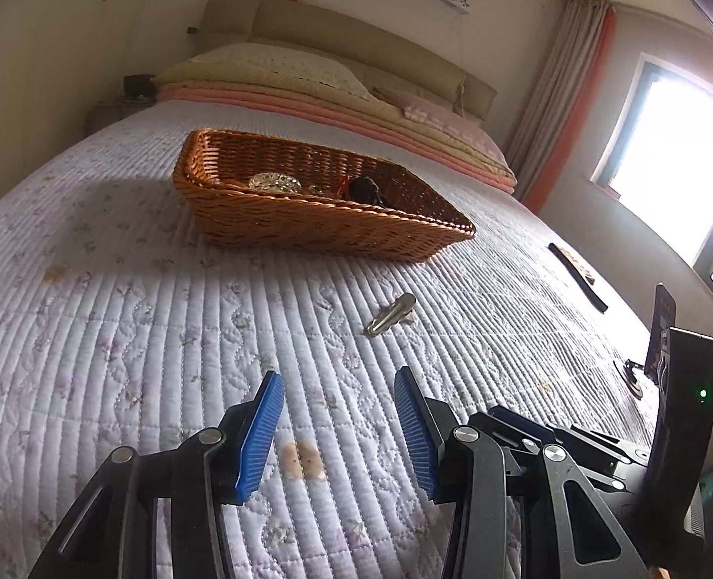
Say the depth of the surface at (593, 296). about 22.6 inches
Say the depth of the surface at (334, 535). about 4.0 inches
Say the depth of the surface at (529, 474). about 2.6 inches
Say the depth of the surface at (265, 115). about 33.5 inches
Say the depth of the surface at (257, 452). about 3.1 inches
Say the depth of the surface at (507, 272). about 17.1 inches
